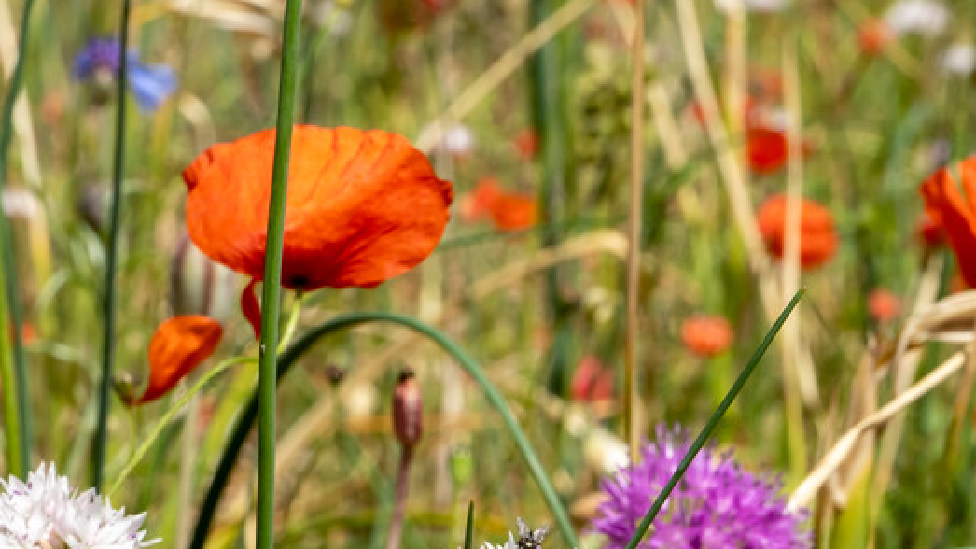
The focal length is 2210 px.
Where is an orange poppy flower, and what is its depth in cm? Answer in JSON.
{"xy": [327, 208], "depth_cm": 35.3}
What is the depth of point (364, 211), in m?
0.353
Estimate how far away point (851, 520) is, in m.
0.470
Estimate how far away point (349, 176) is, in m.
0.353
